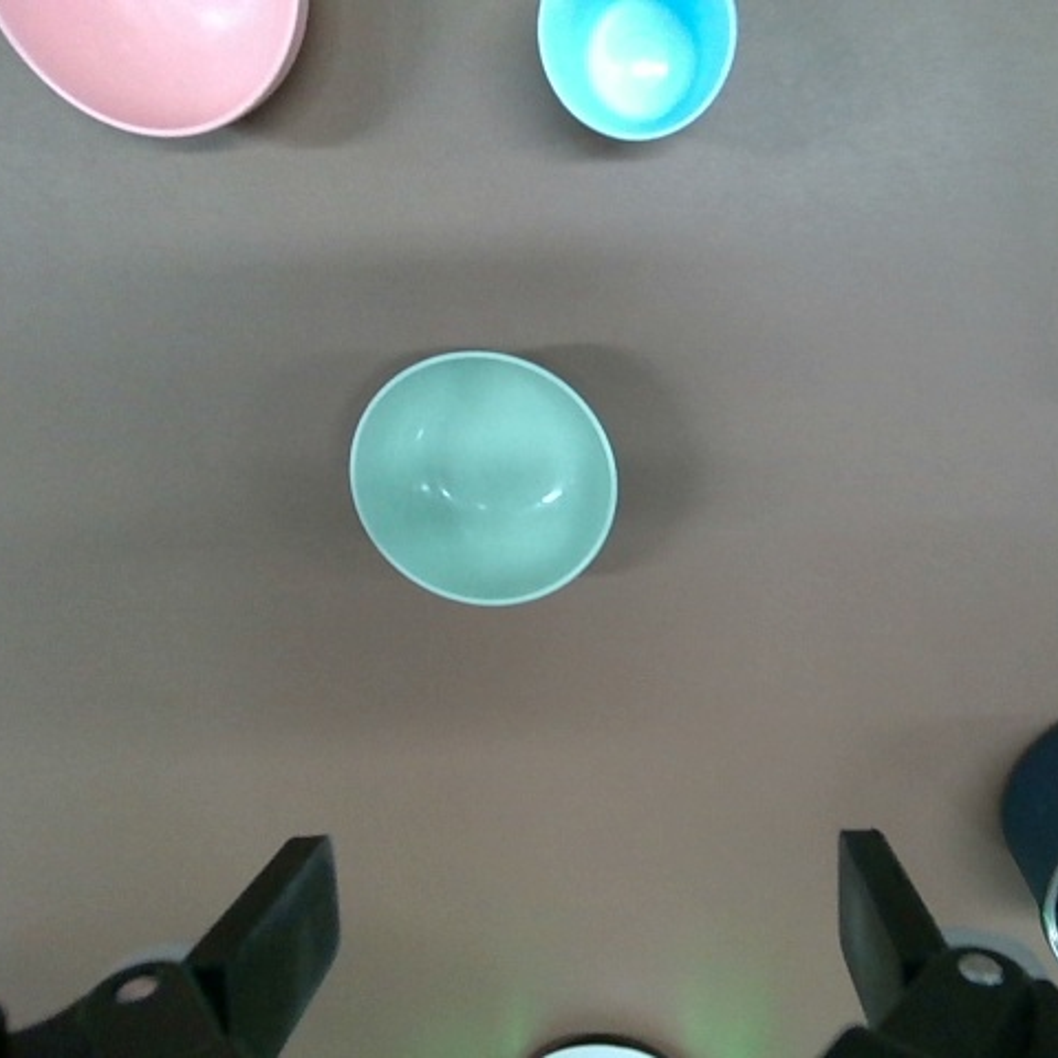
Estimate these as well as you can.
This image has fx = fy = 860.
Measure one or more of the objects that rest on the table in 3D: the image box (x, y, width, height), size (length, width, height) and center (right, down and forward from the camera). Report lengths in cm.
mint green bowl: [350, 350, 267, 256]; [13.3, 12.7, 4.8]; [-2.0, -3.0, 46.6] cm

